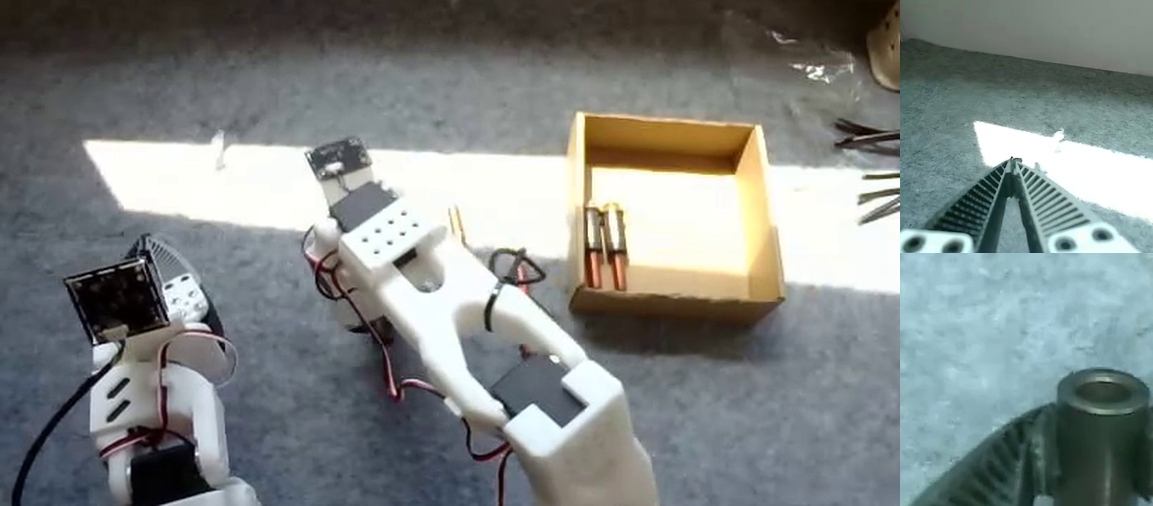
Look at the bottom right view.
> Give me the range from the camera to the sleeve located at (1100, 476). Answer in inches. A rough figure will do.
5 inches.
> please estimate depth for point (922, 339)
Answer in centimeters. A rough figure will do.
14 centimeters.
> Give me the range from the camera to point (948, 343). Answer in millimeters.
139 millimeters.
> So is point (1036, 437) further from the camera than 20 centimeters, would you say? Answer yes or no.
No.
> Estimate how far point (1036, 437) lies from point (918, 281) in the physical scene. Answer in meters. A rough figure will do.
0.04 meters.
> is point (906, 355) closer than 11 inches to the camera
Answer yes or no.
Yes.
